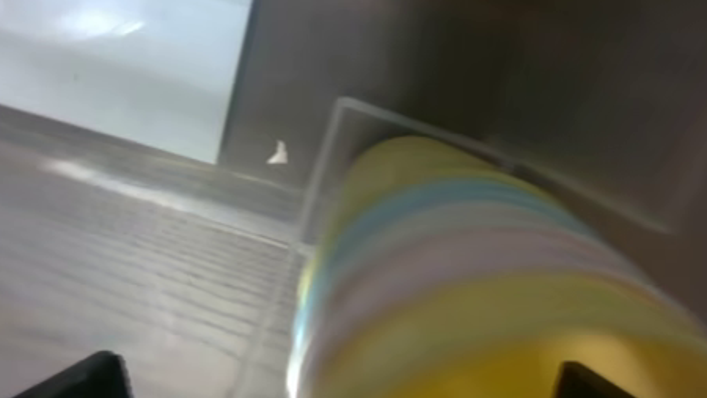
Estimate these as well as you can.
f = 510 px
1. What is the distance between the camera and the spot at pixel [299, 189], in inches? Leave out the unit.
8.7
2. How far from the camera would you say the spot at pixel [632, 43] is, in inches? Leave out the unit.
8.1
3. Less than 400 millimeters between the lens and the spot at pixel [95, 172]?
Yes.
